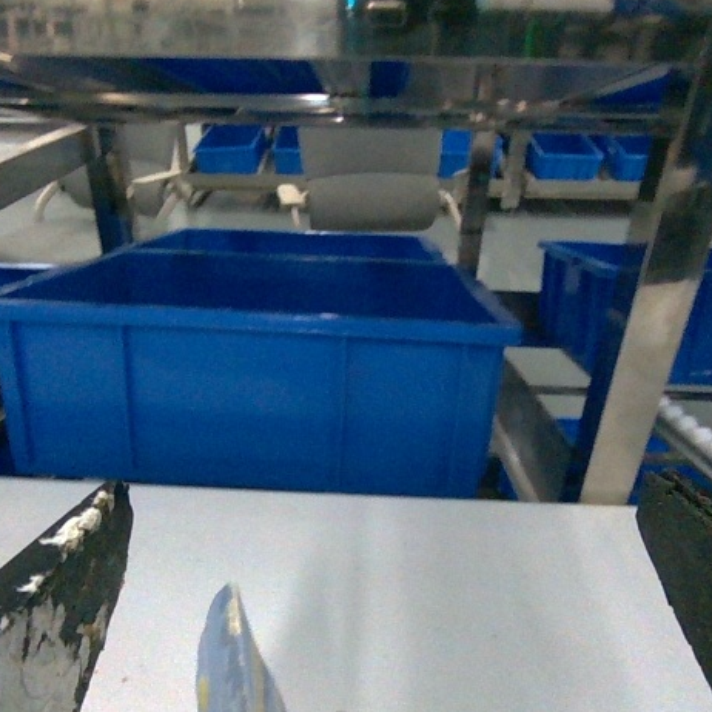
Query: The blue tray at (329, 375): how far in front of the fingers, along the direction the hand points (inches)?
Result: Roughly 14.5 in
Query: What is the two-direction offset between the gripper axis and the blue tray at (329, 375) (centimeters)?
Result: Left 1.5 cm, then down 20.8 cm
